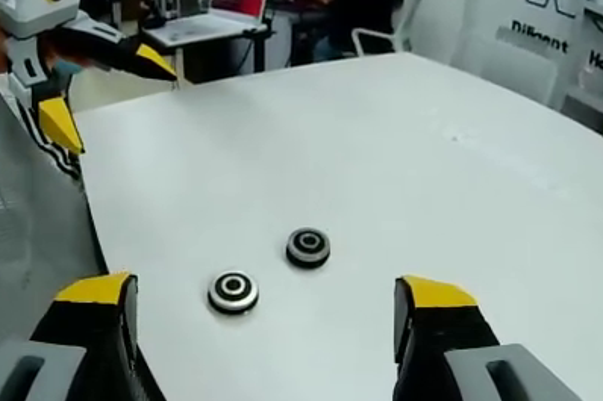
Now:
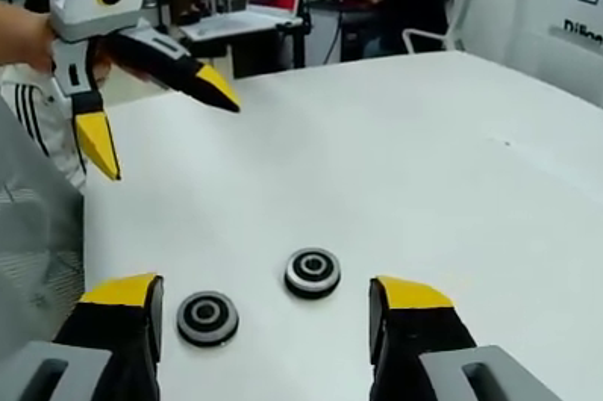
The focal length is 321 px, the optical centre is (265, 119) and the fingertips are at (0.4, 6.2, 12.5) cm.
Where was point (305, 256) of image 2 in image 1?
[302, 234]
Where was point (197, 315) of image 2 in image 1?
[226, 287]
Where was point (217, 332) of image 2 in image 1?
[243, 301]
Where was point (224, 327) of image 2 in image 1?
[249, 296]
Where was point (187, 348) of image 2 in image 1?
[216, 317]
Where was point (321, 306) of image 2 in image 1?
[318, 274]
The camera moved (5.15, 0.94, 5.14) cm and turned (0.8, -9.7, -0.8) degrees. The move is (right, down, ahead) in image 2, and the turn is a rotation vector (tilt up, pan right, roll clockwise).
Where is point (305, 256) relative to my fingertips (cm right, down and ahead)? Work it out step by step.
Same point in image 1: (302, 234)
Lens distortion: small
With the camera's turn undone = (302, 234) rotated by (-0.8, 9.7, 0.8) degrees = (357, 244)
Shift in x = 357 - 305 = 52 px
Pixels from centre = 357 - 265 = 92 px
Depth = (focal length * move right - pixels from centre * move ahead) / shift = (321 * 5.15 - 92 * 5.14) / 52 = (1653.15 - 472.88) / 52 = 1180.27 / 52 = 22.7 cm
Right of the camera ~ 3.1 cm
Down from the camera ~ 10.4 cm
Offset = (right, down, depth) - fingertips = (3.1, 10.4, 22.7) - (0.4, 6.2, 12.5) = (2.7, 4.2, 10.2) cm
Would closing now pinch that exact spot? no
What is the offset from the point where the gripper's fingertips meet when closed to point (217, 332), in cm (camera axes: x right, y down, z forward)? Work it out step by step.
Same point in image 1: (243, 301)
Lens distortion: too large to triangulate
Depth ~ 17.5 cm
Right of the camera ~ -3.1 cm
Down from the camera ~ 14.0 cm
Offset = (right, down, depth) - fingertips = (-3.1, 14.0, 17.5) - (0.4, 6.2, 12.5) = (-3.5, 7.8, 5.0) cm
Would closing now pinch that exact spot? no
